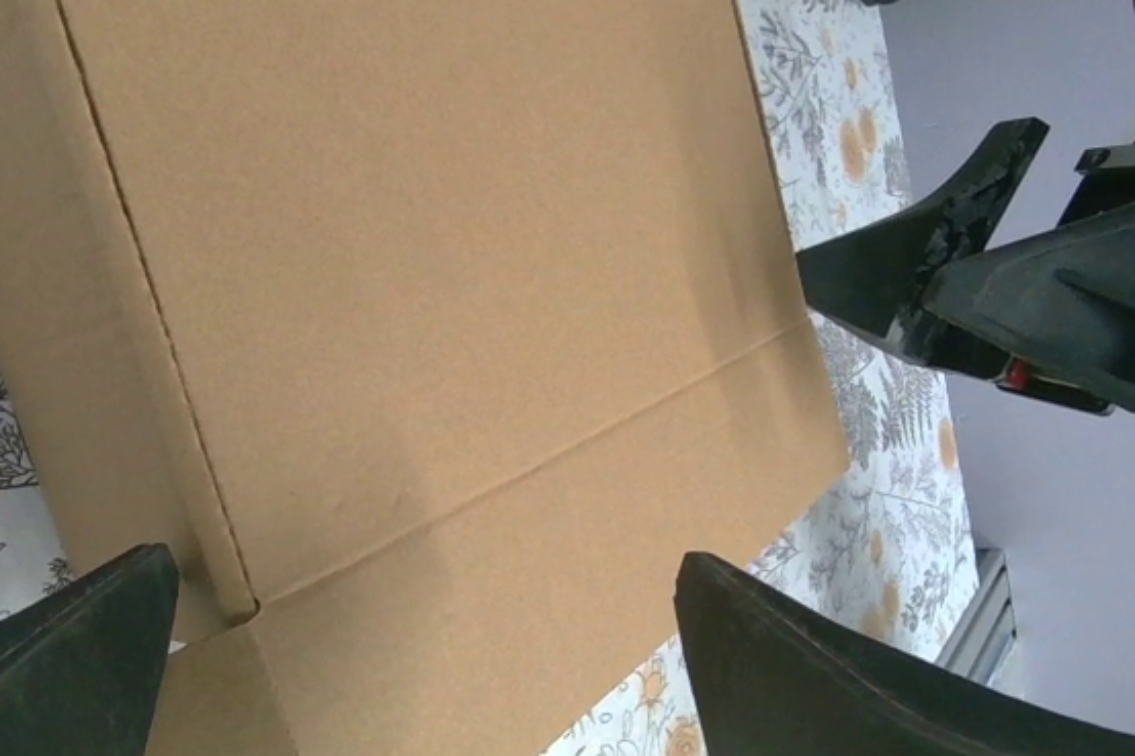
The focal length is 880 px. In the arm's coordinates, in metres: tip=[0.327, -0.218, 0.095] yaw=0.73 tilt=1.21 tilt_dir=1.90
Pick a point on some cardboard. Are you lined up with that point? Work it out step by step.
Cardboard: pixel (363, 210)
Where the gripper would land, going straight down: (353, 570)
Error right in the image ≈ 0.000 m
Error up in the image ≈ 0.072 m
Image right, in the arm's axes = (cos(yaw), sin(yaw)) = (cos(0.73), sin(0.73)) = (0.745, 0.667)
Image up, in the arm's axes = (-sin(yaw), cos(yaw)) = (-0.667, 0.745)
Move = error right × image right + error up × image up = 0.000 × (0.745, 0.667) + 0.072 × (-0.667, 0.745) = (-0.048, 0.054) m
New position = tip + move = (0.327, -0.218) + (-0.048, 0.054) = (0.279, -0.164) m
Length of the move = √((-0.048)² + 0.054²) = 0.072 m
Lined up (within 0.02 m)? 0.072 ≥ 0.02, so no
